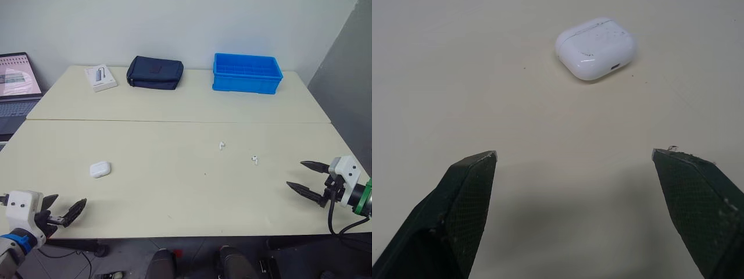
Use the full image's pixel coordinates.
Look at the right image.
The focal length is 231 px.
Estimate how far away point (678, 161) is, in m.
0.080
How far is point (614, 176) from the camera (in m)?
0.118
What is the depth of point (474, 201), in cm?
7.3
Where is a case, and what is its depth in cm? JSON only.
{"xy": [597, 47], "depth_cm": 15.1}
